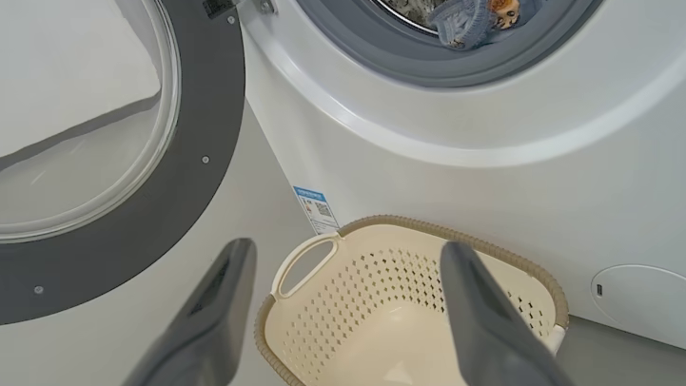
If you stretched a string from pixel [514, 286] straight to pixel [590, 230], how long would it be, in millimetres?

90 millimetres.

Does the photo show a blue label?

Yes.

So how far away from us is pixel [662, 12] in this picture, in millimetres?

289 millimetres.

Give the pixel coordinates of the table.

Table not visible.

